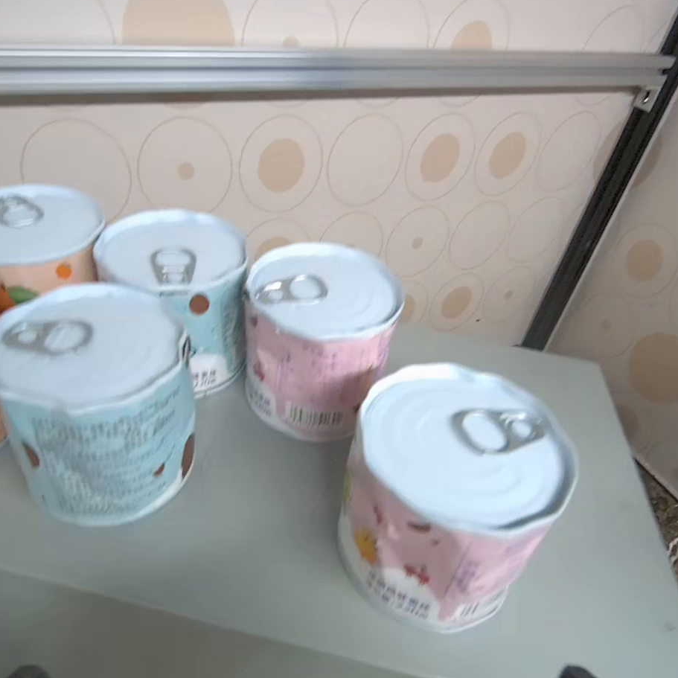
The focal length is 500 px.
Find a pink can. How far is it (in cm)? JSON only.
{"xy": [459, 498], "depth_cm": 15.7}
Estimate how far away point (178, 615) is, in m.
0.186
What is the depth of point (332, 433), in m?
0.250
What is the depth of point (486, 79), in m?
0.590
